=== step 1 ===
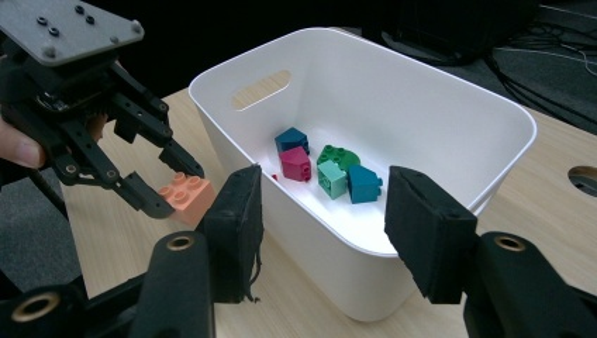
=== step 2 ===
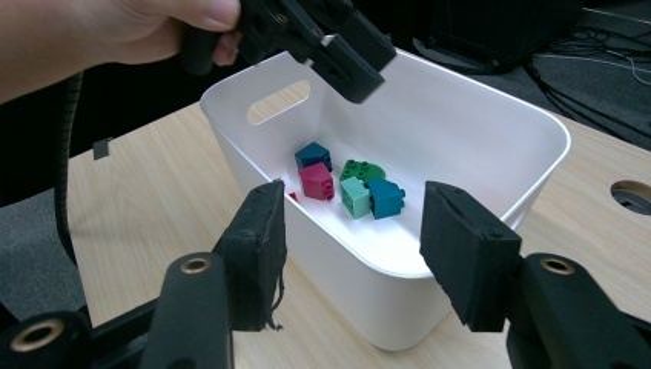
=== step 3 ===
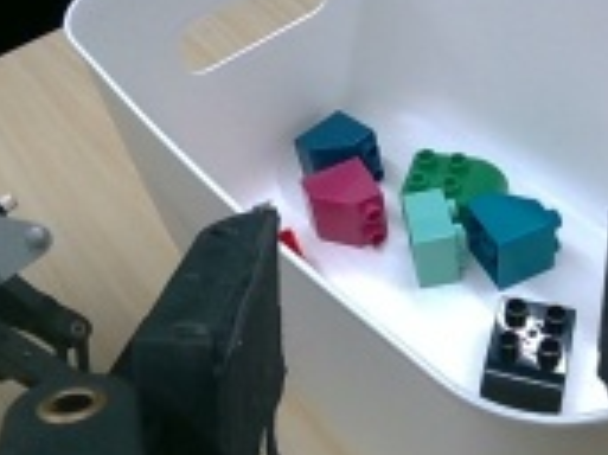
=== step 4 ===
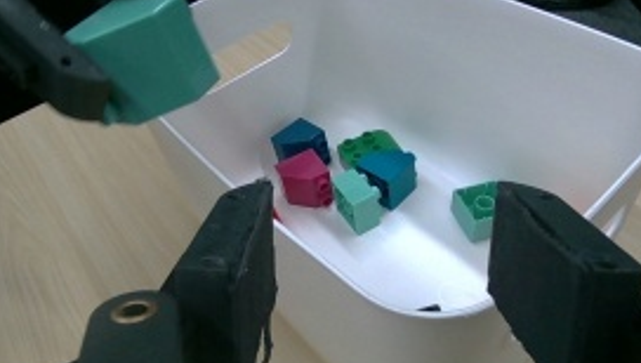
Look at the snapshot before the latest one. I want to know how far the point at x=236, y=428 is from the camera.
3.0 in
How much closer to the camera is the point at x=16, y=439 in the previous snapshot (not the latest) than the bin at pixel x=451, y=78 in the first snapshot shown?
7.7 in
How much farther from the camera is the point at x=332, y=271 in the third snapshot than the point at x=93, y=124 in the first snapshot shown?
5.4 in
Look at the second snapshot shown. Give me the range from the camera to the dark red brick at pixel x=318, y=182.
14.4 in
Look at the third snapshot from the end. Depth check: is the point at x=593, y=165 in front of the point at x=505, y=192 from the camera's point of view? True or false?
false
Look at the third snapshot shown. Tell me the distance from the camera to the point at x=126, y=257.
16.2 in
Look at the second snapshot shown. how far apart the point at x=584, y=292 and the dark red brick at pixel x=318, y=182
12.3 in
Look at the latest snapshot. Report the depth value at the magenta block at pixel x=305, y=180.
14.3 in
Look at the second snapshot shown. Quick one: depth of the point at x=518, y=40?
60.9 in
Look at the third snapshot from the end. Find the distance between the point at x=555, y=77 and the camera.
63.8 in
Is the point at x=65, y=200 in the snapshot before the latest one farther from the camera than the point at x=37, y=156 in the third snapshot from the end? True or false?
false
